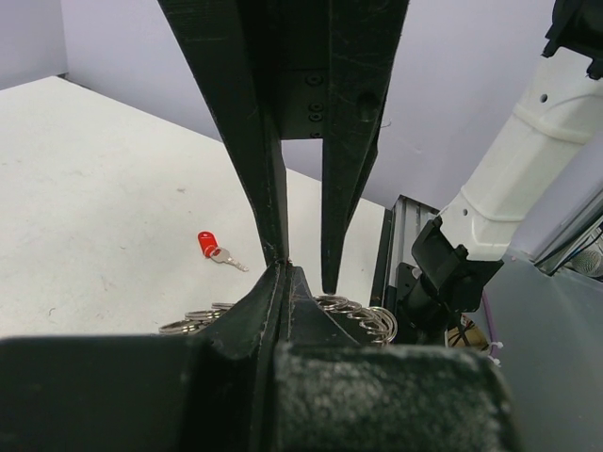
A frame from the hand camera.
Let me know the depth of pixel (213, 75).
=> 117 mm.
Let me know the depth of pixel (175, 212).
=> 527 mm.
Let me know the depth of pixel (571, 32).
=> 281 mm.
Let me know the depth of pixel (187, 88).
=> 723 mm.
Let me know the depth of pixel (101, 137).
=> 615 mm.
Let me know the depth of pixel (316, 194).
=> 664 mm.
